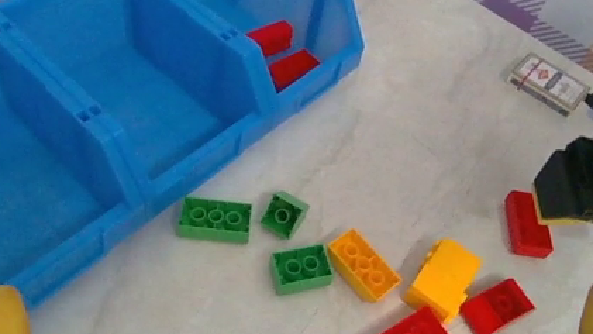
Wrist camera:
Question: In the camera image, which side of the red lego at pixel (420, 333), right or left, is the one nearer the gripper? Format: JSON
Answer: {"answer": "left"}

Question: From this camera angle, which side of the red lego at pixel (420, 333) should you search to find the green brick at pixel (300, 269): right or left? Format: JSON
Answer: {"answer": "left"}

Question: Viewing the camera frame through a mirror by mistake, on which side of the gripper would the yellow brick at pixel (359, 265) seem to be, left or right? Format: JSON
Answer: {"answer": "left"}

